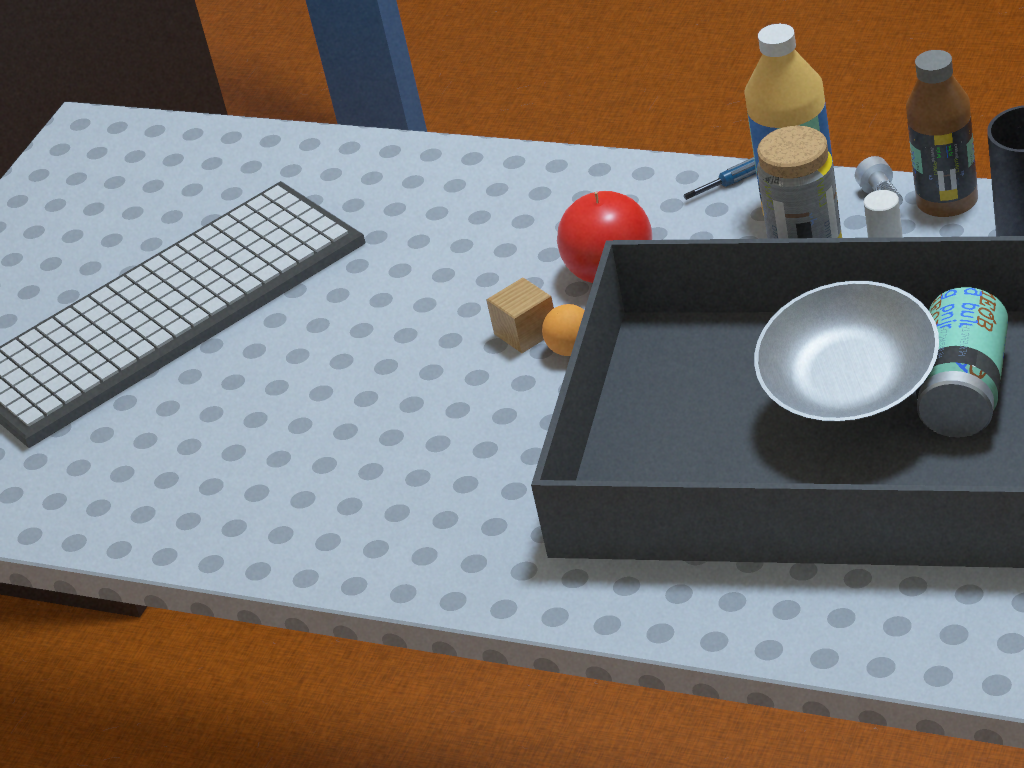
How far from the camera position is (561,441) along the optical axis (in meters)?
2.194

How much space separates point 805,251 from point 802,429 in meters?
0.160

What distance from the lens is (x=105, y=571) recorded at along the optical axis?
2.257 meters

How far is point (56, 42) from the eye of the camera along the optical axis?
302.7cm

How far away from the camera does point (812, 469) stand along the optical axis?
219.8cm

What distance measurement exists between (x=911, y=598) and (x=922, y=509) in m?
0.067

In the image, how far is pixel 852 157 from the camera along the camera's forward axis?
3782 mm

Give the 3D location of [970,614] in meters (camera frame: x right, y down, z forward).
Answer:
(0.330, 0.166, 2.053)

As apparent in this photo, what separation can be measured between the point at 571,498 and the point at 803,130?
1.337 feet

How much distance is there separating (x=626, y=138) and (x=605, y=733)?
3.652ft

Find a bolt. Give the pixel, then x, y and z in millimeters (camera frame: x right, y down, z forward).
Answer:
[875,176], at (311, -178, 2443)

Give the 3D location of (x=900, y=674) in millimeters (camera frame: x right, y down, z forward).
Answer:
(275, 206, 2019)

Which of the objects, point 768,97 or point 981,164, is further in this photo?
point 981,164

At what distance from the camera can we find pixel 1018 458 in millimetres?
2166

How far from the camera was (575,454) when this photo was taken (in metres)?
2.235

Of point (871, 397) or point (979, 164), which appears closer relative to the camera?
point (871, 397)

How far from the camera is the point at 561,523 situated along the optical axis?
215.1 cm

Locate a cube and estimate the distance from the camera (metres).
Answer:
(519, 314), 2.354 metres

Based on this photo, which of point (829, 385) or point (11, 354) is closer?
point (829, 385)
